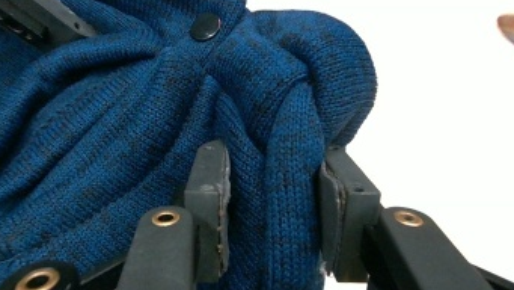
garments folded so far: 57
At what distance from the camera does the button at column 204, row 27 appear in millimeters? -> 110 mm.
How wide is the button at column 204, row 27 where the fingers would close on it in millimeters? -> 11 mm.
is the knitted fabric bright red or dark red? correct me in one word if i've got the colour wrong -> blue
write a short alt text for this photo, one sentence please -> a gripper pinches a fold of blue knitted fabric with a dark button, against a white background.
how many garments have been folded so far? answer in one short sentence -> 57 garments have been folded so far.
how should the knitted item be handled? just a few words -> grip gently, don't snag the knit
